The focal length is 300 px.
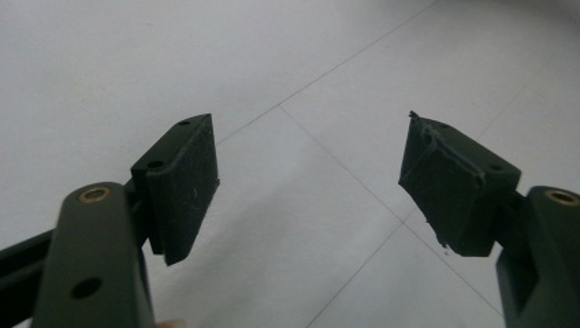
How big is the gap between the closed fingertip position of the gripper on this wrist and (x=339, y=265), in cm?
6.0

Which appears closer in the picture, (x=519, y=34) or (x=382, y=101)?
(x=382, y=101)

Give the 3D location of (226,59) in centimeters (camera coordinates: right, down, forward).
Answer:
(-4.0, -6.6, 18.8)

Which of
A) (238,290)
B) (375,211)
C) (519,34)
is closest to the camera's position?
(238,290)

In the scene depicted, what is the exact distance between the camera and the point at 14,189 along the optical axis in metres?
0.136

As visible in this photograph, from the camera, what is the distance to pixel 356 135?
6.66 inches

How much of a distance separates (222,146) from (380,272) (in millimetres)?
99

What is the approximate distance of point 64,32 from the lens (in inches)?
7.29

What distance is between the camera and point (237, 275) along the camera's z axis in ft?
0.420

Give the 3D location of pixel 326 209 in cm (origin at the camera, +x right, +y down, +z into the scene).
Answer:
(1.8, 2.2, 14.6)

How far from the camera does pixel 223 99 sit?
17.2 cm

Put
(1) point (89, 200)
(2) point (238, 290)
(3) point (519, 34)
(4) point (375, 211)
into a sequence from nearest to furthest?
(1) point (89, 200) < (2) point (238, 290) < (4) point (375, 211) < (3) point (519, 34)

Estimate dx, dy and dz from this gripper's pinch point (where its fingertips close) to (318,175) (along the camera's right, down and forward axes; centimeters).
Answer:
(1.0, 1.1, 4.7)

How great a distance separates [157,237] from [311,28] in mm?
182

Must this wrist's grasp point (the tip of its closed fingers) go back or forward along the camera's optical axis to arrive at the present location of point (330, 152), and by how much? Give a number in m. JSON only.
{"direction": "forward", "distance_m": 0.054}

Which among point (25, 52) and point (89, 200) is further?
point (25, 52)

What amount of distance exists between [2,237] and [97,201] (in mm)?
98

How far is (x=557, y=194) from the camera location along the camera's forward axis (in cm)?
7.2

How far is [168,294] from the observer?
122 mm

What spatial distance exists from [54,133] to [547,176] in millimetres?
270

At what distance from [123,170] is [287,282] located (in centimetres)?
9.6

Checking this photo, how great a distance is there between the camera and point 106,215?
65 millimetres

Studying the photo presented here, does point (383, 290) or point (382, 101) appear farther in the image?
point (382, 101)

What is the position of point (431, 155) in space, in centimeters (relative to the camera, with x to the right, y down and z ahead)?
(4.4, -0.3, 9.2)

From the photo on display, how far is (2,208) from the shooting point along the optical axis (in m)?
0.131

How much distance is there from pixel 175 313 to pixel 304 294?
0.174ft

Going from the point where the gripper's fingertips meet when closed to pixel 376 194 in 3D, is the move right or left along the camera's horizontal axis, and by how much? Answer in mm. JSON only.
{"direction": "right", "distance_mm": 40}
